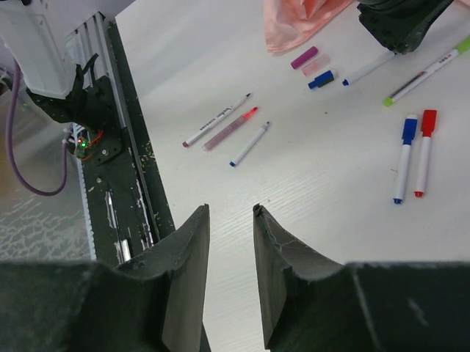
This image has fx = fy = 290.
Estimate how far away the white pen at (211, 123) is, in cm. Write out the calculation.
Real span ≈ 13.5 cm
Edge pixels: (184, 146), (249, 93)
Span in the image = √((249 − 184)² + (146 − 93)²) = 84 px
Depth = focal length × real span ÷ span in the image = 290 × 13.5 ÷ 84 = 46.6 cm
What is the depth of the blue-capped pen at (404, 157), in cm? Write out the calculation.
Real span ≈ 11.1 cm
Edge pixels: (396, 203), (412, 114)
Span in the image = √((412 − 396)² + (203 − 114)²) = 90 px
Depth = focal length × real span ÷ span in the image = 290 × 11.1 ÷ 90 = 35.8 cm
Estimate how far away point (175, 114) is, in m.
0.50
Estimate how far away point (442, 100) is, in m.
0.34
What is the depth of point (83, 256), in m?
0.49
